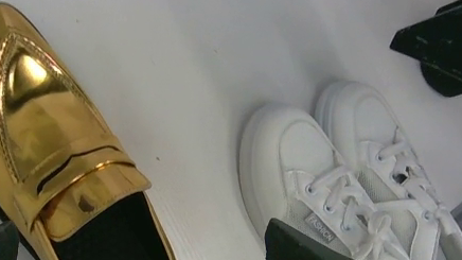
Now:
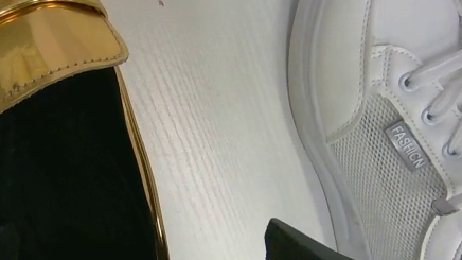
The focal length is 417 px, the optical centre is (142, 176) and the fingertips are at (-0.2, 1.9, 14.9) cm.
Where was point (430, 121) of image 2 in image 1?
[329, 211]
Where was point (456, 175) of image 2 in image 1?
[352, 242]
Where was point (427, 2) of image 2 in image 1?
[310, 145]
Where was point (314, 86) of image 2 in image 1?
[258, 198]
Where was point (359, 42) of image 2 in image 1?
[278, 170]
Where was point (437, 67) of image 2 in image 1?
[324, 179]
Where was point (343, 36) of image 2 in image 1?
[268, 167]
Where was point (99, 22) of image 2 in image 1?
[134, 170]
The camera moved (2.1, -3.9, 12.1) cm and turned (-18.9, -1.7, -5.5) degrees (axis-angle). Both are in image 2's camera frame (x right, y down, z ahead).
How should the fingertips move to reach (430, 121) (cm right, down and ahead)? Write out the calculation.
In image 1: (329, 211)
Lens distortion: small
With the camera's turn undone = (329, 211) rotated by (18.9, 1.7, 5.5) degrees = (351, 90)
Shift in x = 351 - 430 = -79 px
Pixels from centre = 351 - 142 = 209 px
Depth = (focal length * move right - pixels from centre * move ahead) / shift = (417 * 2.1 - 209 * 12.1) / (-79) = (875.7 - 2528.9) / (-79) = -1653.2 / (-79) = 20.9 cm
Right of the camera ~ 14.7 cm
Down from the camera ~ -2.8 cm
Offset = (right, down, depth) - fingertips = (14.7, -2.8, 20.9) - (-0.2, 1.9, 14.9) = (14.9, -4.7, 6.0) cm
Is that point where the fingertips would close? no
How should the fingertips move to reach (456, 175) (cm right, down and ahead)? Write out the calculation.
In image 1: (352, 242)
Lens distortion: small
With the camera's turn undone = (352, 242) rotated by (18.9, 1.7, 5.5) degrees = (366, 124)
Shift in x = 366 - 456 = -90 px
Pixels from centre = 366 - 142 = 224 px
Depth = (focal length * move right - pixels from centre * move ahead) / shift = (417 * 2.1 - 224 * 12.1) / (-90) = (875.7 - 2710.4) / (-90) = -1834.7 / (-90) = 20.4 cm
Right of the camera ~ 15.6 cm
Down from the camera ~ -0.1 cm
Offset = (right, down, depth) - fingertips = (15.6, -0.1, 20.4) - (-0.2, 1.9, 14.9) = (15.8, -2.0, 5.5) cm
Is that point where the fingertips would close? no
